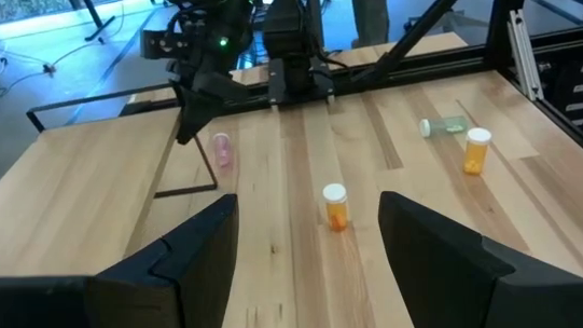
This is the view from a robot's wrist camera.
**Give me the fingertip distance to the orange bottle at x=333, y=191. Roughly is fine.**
About 31 cm

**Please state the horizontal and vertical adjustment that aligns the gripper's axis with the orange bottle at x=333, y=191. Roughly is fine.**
Right: 6 cm and down: 13 cm

